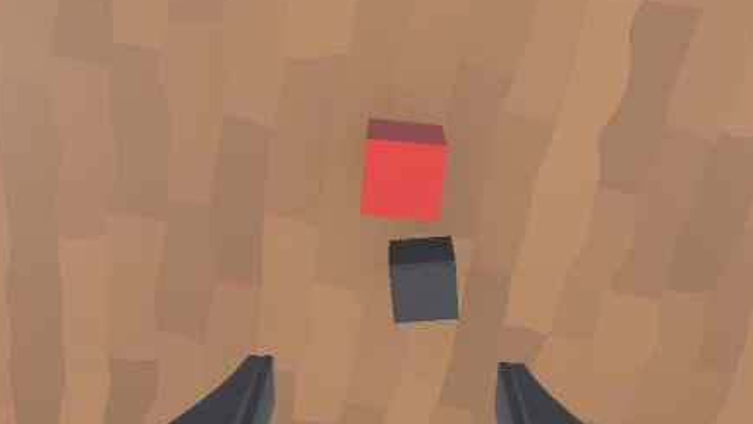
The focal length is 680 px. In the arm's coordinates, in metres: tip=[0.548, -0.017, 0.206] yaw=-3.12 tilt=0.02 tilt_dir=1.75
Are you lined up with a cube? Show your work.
Cube: pixel (403, 169)
Spot straight below the gripper: (389, 200)
Gap right in the image ≈ 0.004 m
Gap up in the image ≈ 0.022 m
Image right, in the arm's axes = (cos(yaw), sin(yaw)) = (cos(-3.12), sin(-3.12)) = (-1.000, -0.022)
Image up, in the arm's axes = (-sin(yaw), cos(yaw)) = (0.022, -1.000)
Move = gap right × image right + gap up × image up = 0.004 × (-1.000, -0.022) + 0.022 × (0.022, -1.000) = (-0.004, -0.022) m
Goal = tip + move = (0.548, -0.017) + (-0.004, -0.022) = (0.544, -0.039) m
Length of the move = √((-0.004)² + (-0.022)²) = 0.022 m
Lined up (within 0.02 m)? 0.022 ≥ 0.02, so no
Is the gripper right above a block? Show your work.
Block: pixel (422, 280)
Spot straight below the gripper: (389, 200)
Gap right in the image ≈ 0.013 m
Gap up in the image ≈ -0.020 m
Image right, in the arm's axes = (cos(yaw), sin(yaw)) = (cos(-3.12), sin(-3.12)) = (-1.000, -0.022)
Image up, in the arm's axes = (-sin(yaw), cos(yaw)) = (0.022, -1.000)
Move = gap right × image right + gap up × image up = 0.013 × (-1.000, -0.022) + (-0.020) × (0.022, -1.000) = (-0.013, 0.020) m
Goal = tip + move = (0.548, -0.017) + (-0.013, 0.020) = (0.535, 0.003) m
Length of the move = √((-0.013)² + 0.020²) = 0.024 m
Lined up (within 0.02 m)? 0.024 ≥ 0.02, so no
